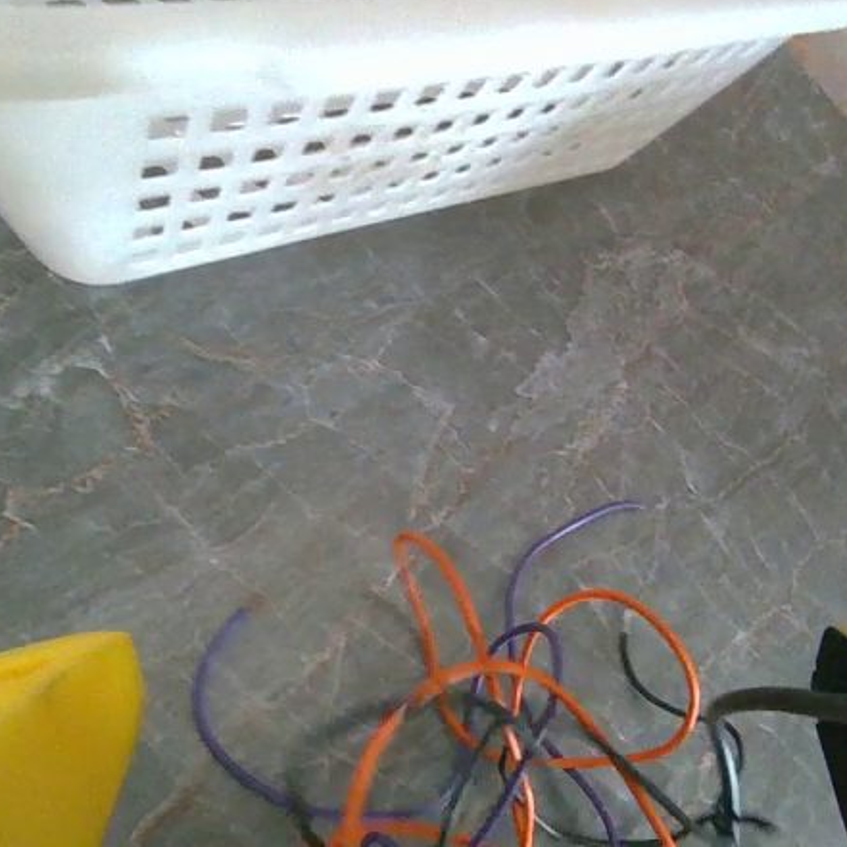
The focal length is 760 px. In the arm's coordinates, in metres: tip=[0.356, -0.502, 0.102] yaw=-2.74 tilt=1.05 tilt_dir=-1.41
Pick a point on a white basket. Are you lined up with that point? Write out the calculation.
White basket: pixel (152, 127)
Where the gripper would land if it went straight down: (331, 741)
Error right in the image: about -0.053 m
Error up in the image: about 0.081 m
Image right, in the arm's axes = (cos(yaw), sin(yaw)) = (cos(-2.74), sin(-2.74)) = (-0.920, -0.391)
Image up, in the arm's axes = (-sin(yaw), cos(yaw)) = (0.391, -0.920)
Move = error right * image right + error up * image up = -0.053 * (-0.920, -0.391) + 0.081 * (0.391, -0.920) = (0.080, -0.054) m
Target = tip + move = (0.356, -0.502) + (0.080, -0.054) = (0.436, -0.556) m
Length of the move = sqrt(0.080^2 + (-0.054)^2) = 0.097 m
Lined up (within 0.02 m)? 0.097 >= 0.02, so no
